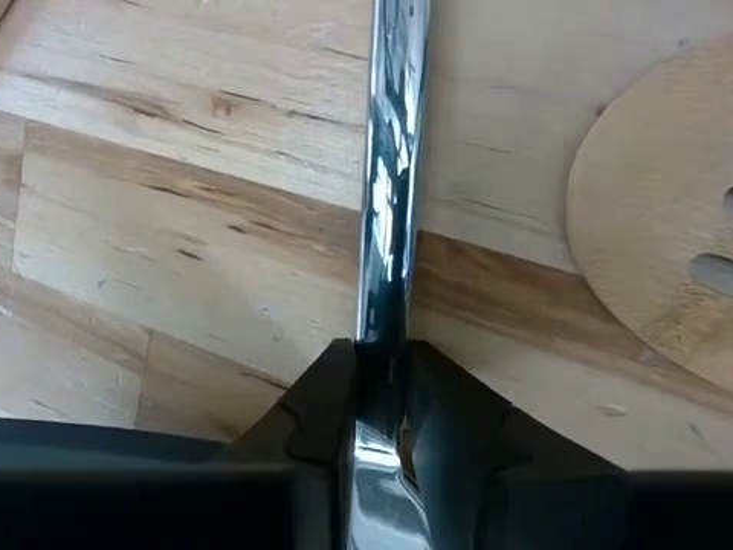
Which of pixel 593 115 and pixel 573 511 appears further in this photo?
pixel 593 115

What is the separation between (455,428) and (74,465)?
87 mm

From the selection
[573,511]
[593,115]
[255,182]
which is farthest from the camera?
[255,182]

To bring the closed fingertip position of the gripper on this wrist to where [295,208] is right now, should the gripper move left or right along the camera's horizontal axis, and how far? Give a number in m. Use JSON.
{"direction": "left", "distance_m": 0.022}

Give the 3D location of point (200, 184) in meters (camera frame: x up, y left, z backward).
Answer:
(0.022, 0.040, -0.118)

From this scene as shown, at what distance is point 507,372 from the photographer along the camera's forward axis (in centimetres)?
10.2

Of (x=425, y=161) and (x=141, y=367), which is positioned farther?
(x=141, y=367)

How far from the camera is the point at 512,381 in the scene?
102mm

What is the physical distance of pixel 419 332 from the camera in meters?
0.104

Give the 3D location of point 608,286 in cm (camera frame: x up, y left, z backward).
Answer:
(-0.2, -4.5, -9.4)

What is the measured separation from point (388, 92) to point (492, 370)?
6.0 centimetres

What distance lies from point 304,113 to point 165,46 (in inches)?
1.55

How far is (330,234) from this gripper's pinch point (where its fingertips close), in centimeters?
3.2

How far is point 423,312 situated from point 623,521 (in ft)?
0.224

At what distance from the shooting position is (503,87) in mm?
95

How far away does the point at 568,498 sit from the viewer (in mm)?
43

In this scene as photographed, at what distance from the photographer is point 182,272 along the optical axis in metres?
0.122

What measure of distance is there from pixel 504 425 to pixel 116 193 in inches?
4.26

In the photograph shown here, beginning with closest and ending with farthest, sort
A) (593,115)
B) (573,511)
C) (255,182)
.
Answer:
1. (573,511)
2. (593,115)
3. (255,182)

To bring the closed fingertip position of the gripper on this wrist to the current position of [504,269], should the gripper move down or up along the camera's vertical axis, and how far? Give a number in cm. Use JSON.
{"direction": "up", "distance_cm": 2.1}

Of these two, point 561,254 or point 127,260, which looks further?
point 127,260

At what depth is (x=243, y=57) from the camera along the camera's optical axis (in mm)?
111

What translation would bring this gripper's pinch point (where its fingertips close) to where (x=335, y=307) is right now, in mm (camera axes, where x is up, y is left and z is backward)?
(12, 13, -3)

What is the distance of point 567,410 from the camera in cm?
10.0

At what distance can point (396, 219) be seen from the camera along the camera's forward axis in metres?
0.098

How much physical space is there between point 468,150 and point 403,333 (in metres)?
0.039

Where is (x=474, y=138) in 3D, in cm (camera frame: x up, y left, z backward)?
(2.7, -2.1, -9.7)
